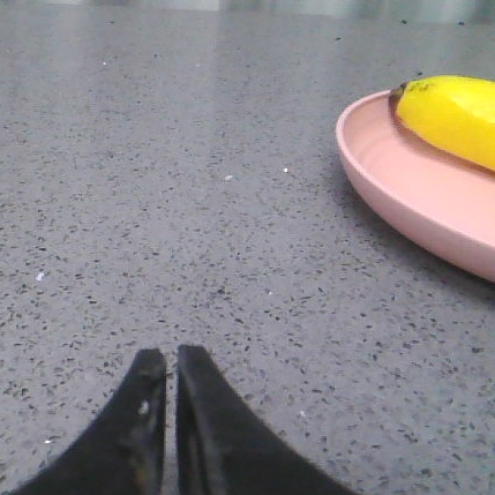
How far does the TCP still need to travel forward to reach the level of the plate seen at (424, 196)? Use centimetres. That'd be 17.1 cm.
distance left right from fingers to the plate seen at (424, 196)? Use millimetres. I'd say 126 mm to the right.
